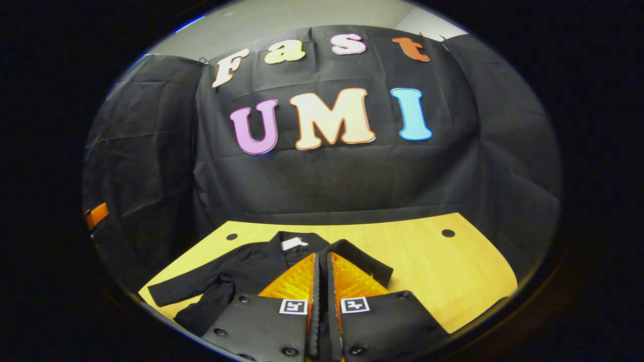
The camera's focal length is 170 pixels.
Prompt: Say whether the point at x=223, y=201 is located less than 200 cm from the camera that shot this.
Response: yes

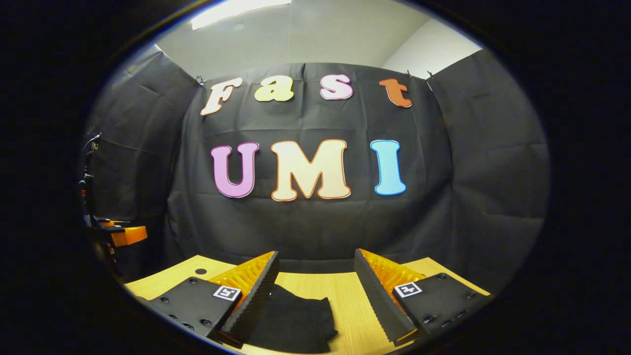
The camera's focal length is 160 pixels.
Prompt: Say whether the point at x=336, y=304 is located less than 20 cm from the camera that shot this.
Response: no

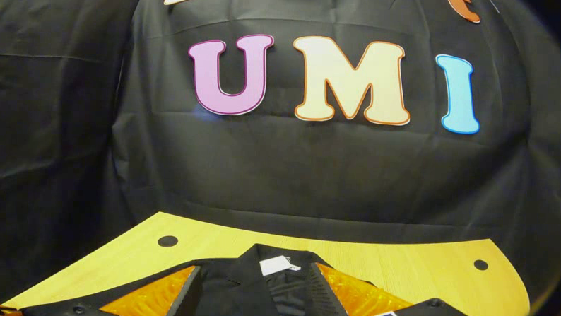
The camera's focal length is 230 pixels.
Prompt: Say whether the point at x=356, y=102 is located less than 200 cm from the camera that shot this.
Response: yes

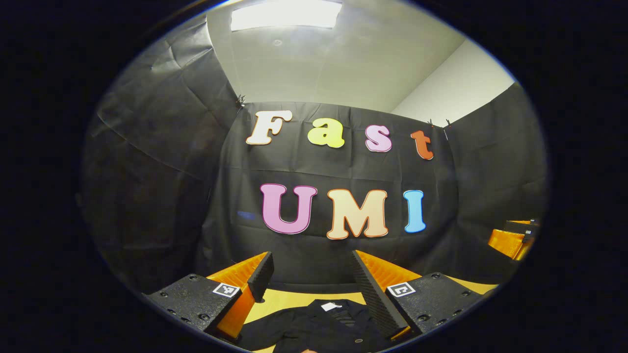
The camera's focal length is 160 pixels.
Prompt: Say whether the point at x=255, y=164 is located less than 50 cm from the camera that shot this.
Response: no

